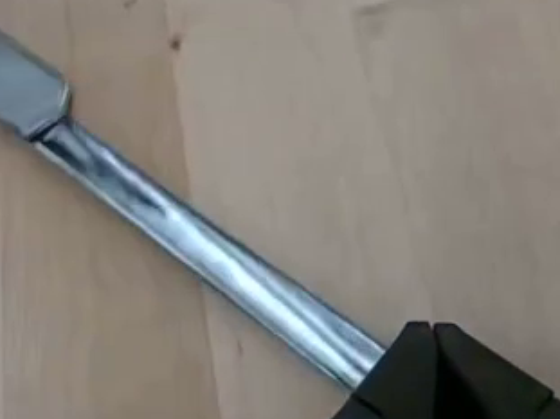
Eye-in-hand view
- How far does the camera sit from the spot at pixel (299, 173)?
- The spot at pixel (299, 173) sits about 13.4 cm away.
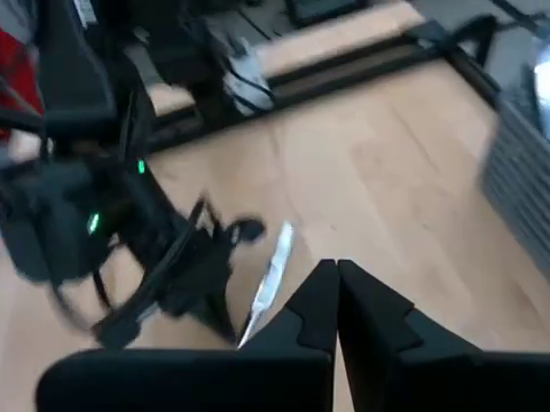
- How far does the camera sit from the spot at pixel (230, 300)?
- The spot at pixel (230, 300) sits about 42.0 cm away.
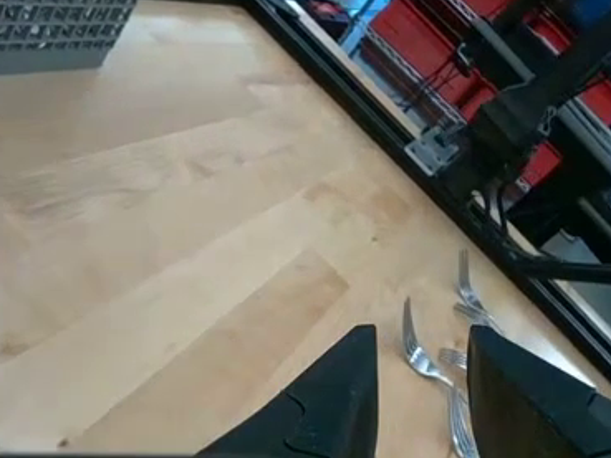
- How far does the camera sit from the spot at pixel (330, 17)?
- The spot at pixel (330, 17) sits about 249.7 cm away.
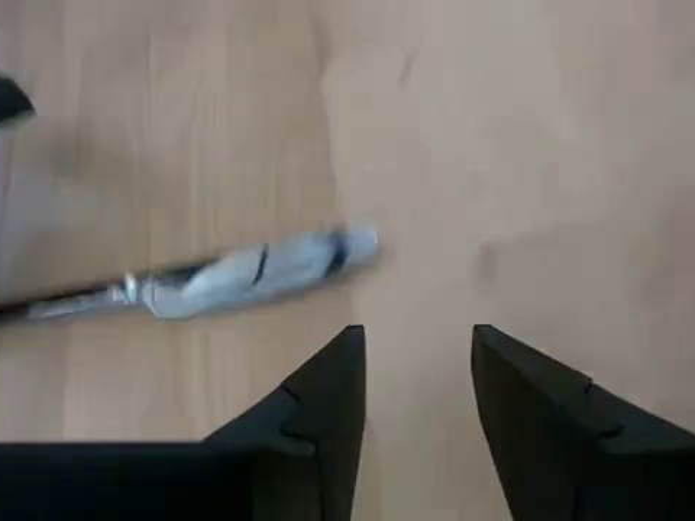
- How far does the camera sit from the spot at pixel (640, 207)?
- The spot at pixel (640, 207) sits about 15.7 cm away.
